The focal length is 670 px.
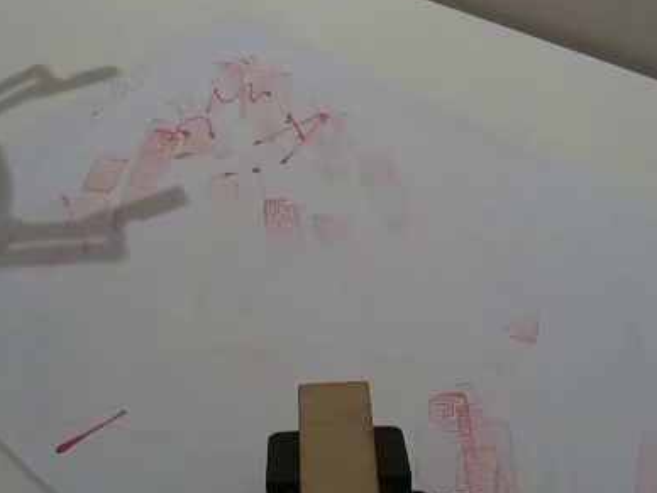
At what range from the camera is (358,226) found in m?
0.237

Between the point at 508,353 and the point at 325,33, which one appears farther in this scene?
the point at 325,33

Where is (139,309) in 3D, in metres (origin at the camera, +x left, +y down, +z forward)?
(0.062, 0.021, 0.217)

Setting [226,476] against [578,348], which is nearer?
[226,476]

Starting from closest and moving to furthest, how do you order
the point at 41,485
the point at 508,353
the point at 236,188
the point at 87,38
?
the point at 41,485 < the point at 508,353 < the point at 236,188 < the point at 87,38

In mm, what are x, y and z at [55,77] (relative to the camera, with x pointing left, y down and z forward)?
(117, -72, 286)

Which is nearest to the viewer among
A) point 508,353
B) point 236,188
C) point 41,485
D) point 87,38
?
point 41,485

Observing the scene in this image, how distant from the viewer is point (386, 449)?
0.500ft

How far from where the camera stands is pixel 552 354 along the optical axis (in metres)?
0.207

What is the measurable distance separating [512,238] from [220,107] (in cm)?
12.7

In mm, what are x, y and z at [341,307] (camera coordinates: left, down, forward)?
(-4, 20, 217)

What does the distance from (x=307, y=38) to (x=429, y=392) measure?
178 millimetres

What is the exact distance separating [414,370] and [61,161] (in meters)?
0.156

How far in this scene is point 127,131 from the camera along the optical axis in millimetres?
265

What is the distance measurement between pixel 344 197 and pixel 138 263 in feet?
0.252

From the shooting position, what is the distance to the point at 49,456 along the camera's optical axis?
18.9 cm

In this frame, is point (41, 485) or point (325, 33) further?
point (325, 33)

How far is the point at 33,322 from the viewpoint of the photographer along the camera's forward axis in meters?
0.214

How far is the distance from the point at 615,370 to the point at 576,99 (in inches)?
4.96

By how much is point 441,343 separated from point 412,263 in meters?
0.032

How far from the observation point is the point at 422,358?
0.206 m

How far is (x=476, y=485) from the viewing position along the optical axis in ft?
0.600

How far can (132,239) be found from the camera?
233mm
